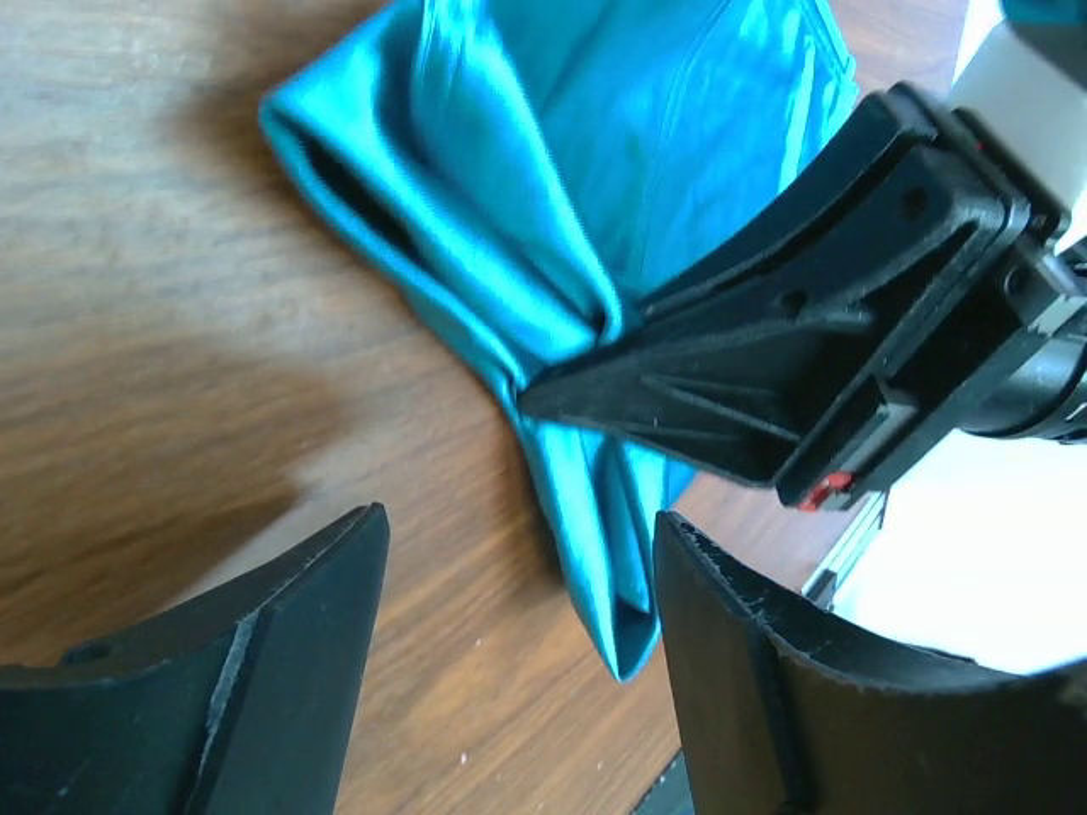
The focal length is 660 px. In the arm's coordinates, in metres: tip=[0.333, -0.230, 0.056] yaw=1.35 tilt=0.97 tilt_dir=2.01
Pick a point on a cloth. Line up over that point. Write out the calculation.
Cloth: pixel (530, 162)
Where the gripper would land: (391, 469)
Offset right in the image ≈ 0.014 m
Offset up in the image ≈ 0.077 m
Image right, in the arm's axes = (cos(yaw), sin(yaw)) = (cos(1.35), sin(1.35)) = (0.219, 0.976)
Image up, in the arm's axes = (-sin(yaw), cos(yaw)) = (-0.976, 0.219)
Move = offset right × image right + offset up × image up = 0.014 × (0.219, 0.976) + 0.077 × (-0.976, 0.219) = (-0.072, 0.031) m
Target = tip + move = (0.333, -0.230) + (-0.072, 0.031) = (0.261, -0.199) m
Length of the move = √((-0.072)² + 0.031²) = 0.078 m
Lined up before moving (within 0.02 m)? 0.078 ≥ 0.02, so no
